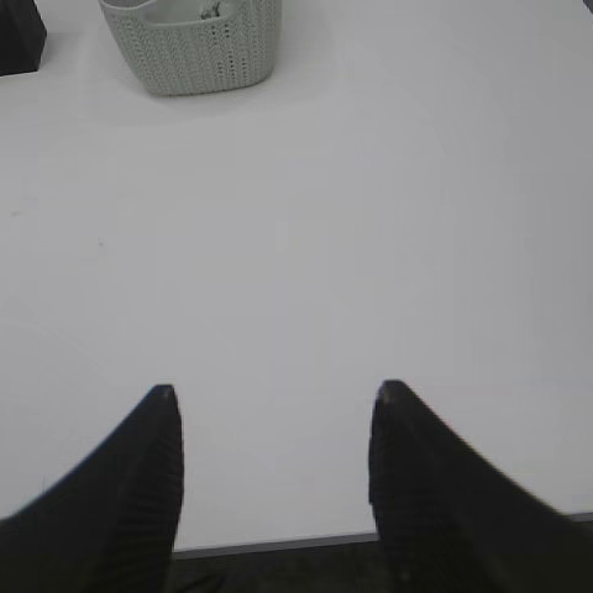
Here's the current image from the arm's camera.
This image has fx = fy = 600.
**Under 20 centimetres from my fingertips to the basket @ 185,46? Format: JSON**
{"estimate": false}

